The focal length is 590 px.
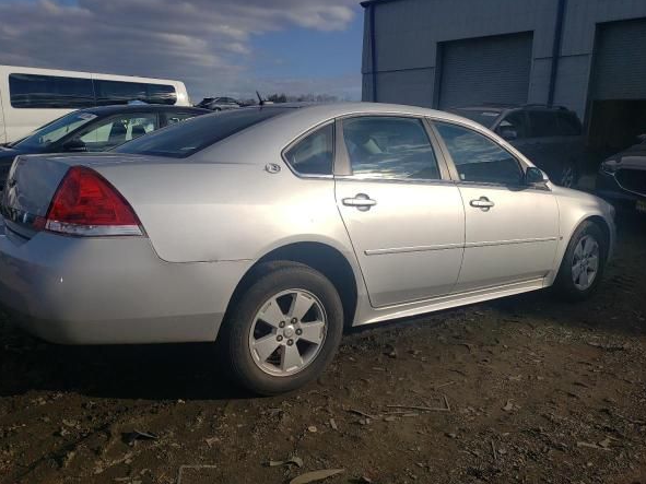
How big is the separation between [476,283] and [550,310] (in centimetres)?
105

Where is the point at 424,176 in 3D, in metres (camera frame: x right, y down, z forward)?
(0.64, -0.41, 3.71)

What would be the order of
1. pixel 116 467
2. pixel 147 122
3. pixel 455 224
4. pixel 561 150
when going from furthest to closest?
pixel 561 150
pixel 147 122
pixel 455 224
pixel 116 467

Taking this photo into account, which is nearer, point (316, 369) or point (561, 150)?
point (316, 369)

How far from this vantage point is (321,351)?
3.20 metres

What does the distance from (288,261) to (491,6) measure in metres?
17.0

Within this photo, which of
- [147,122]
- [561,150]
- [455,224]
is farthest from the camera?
[561,150]

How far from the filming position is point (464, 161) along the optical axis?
3.98 m

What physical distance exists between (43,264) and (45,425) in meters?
0.79

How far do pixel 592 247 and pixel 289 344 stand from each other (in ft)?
10.0

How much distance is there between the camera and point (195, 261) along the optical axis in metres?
2.70

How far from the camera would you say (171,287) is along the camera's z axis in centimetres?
267

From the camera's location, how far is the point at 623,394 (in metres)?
3.24

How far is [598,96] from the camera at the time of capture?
51.3 ft

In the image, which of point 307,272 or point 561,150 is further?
point 561,150

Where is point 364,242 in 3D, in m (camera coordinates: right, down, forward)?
(0.23, 0.00, 3.25)

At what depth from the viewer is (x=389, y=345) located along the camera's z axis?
3.88m

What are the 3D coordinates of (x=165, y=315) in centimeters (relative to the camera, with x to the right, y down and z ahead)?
(-72, 33, 270)

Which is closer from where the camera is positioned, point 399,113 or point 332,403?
point 332,403

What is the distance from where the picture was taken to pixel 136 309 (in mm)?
2630

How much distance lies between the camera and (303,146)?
3.22 m

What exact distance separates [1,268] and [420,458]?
2116mm

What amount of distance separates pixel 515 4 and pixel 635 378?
15.9 meters
